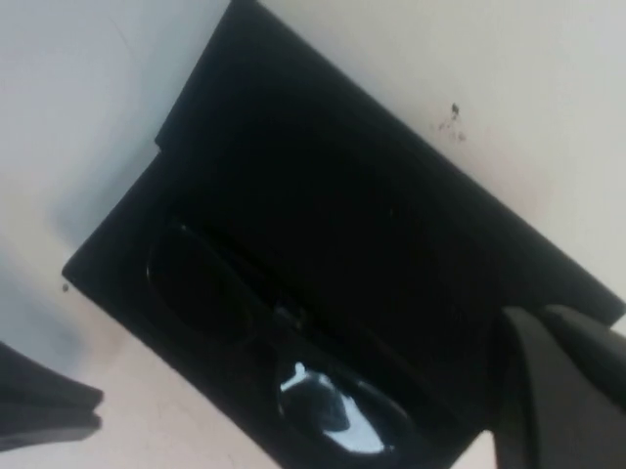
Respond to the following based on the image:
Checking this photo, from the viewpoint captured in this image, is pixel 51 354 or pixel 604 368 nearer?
pixel 604 368

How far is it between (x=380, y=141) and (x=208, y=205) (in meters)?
0.070

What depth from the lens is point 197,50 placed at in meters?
0.273

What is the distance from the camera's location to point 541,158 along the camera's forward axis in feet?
0.837

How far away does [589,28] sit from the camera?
10.08 inches

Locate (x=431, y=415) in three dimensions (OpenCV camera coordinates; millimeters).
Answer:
(47, 65, 218)

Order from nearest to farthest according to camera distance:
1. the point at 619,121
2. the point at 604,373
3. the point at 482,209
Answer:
the point at 604,373, the point at 482,209, the point at 619,121

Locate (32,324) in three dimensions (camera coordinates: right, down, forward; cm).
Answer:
(-12.5, 3.9, 27.3)

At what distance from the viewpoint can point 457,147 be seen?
0.259 m

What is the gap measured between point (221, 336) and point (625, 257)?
0.171 m

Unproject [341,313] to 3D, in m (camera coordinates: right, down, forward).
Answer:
(0.014, 0.027, 0.222)

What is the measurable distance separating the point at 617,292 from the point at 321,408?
0.438 feet

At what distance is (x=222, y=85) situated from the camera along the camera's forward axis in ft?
0.722

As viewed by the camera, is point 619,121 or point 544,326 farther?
point 619,121

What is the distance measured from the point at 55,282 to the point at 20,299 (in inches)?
0.72

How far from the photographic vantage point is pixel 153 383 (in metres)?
0.266

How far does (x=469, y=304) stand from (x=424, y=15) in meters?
0.134

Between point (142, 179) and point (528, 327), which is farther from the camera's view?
point (142, 179)

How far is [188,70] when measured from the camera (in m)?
0.273

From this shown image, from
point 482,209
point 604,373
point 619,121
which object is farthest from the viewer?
point 619,121

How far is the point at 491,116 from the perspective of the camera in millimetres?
258

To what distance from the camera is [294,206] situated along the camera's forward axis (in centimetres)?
22.0

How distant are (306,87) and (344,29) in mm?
70
